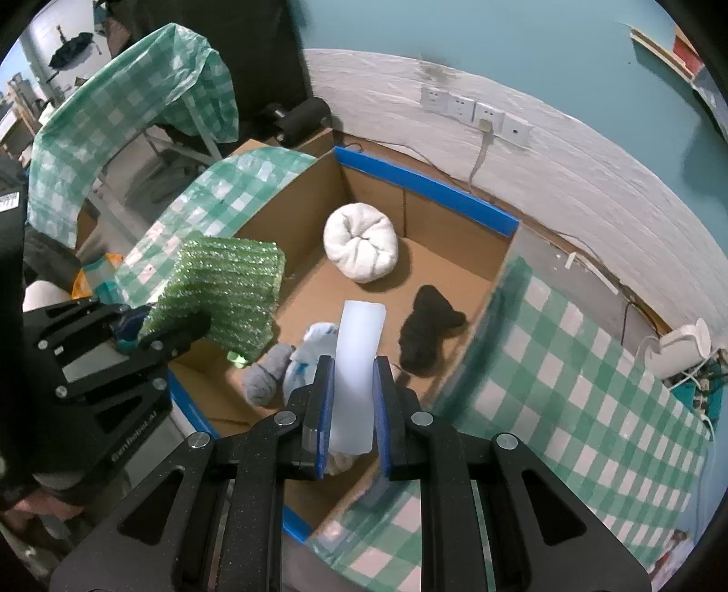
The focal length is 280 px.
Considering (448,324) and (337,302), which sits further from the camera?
(337,302)

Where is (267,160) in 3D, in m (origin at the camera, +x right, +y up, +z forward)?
(-0.152, 0.240, 0.448)

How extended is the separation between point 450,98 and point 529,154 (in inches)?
10.62

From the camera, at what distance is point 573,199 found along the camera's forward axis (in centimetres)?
57.4

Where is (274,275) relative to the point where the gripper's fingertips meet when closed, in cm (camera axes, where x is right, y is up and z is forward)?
(-5.0, 4.9, 4.5)

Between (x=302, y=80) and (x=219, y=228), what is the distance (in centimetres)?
82.9

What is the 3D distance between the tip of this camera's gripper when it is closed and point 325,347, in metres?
0.144

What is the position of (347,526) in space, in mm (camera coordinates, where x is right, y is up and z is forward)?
(-4, -227, 207)

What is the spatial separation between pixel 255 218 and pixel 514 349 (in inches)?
11.94

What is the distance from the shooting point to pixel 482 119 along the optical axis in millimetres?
592

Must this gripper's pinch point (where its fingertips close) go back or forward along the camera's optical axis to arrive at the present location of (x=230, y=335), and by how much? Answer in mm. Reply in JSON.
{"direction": "forward", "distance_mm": 41}

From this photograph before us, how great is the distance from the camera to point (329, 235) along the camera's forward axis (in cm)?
29.5

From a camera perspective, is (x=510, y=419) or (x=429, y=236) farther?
(x=429, y=236)

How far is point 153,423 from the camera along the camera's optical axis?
3.53 inches

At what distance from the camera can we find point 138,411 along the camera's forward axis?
0.084 m

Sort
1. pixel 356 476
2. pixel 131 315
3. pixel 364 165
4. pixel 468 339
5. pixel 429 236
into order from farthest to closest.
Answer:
pixel 429 236 → pixel 364 165 → pixel 356 476 → pixel 468 339 → pixel 131 315

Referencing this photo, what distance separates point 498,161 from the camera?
2.231 feet

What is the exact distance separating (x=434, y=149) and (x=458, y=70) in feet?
1.017

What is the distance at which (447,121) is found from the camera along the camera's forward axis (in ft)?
2.260

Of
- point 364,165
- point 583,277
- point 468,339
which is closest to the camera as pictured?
point 468,339

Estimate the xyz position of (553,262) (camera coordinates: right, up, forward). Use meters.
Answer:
(0.623, 0.101, 0.700)

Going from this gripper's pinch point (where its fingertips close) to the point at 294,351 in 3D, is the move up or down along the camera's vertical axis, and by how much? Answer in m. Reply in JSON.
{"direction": "down", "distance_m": 0.023}

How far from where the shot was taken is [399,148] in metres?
0.910

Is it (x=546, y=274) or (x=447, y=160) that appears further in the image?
(x=447, y=160)

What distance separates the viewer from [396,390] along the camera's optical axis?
0.301 ft

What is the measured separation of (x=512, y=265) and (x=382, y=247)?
0.543 feet

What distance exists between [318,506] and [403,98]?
3.204 feet
